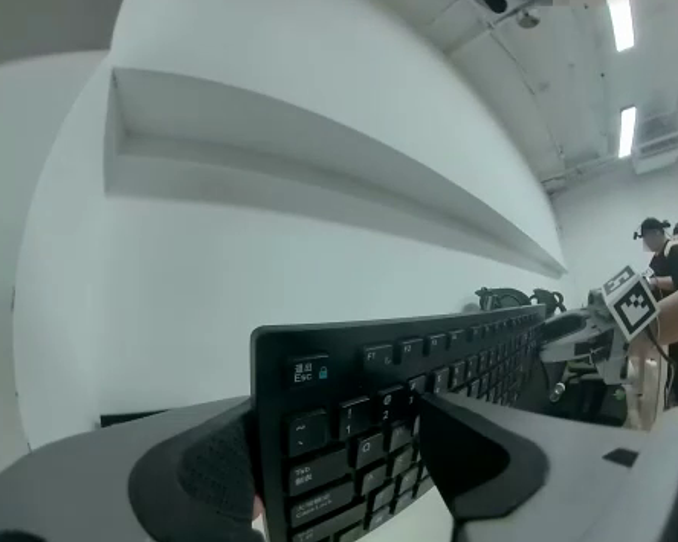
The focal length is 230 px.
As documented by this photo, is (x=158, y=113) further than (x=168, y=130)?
No

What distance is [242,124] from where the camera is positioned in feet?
1.320

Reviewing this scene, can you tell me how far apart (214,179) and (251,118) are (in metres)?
0.142

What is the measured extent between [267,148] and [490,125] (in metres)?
1.707

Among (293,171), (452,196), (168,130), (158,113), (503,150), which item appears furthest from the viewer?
(503,150)

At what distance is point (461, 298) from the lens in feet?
2.808

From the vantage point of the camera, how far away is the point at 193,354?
34.2cm

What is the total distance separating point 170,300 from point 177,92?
0.358m

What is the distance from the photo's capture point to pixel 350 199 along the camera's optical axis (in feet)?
2.056

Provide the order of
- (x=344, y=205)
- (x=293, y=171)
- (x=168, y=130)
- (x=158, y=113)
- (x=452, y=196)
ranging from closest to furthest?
(x=158, y=113)
(x=168, y=130)
(x=293, y=171)
(x=344, y=205)
(x=452, y=196)

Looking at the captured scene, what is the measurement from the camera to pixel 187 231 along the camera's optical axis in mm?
382

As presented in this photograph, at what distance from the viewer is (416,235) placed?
0.766 meters

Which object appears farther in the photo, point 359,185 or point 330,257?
point 359,185

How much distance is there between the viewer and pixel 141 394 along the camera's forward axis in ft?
0.908

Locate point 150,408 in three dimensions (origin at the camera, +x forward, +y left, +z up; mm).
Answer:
(277, 307, -218)

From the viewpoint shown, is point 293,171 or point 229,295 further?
point 293,171

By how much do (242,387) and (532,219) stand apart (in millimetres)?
2067

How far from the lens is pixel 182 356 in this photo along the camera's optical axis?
13.04 inches

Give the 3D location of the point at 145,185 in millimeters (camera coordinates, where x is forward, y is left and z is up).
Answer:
(350, 362, 164)

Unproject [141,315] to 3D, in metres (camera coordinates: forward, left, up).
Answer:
(0.310, 0.326, -0.069)

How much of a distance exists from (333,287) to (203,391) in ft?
1.112

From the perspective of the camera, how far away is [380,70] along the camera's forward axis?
577mm

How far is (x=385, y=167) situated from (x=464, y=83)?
4.701 ft
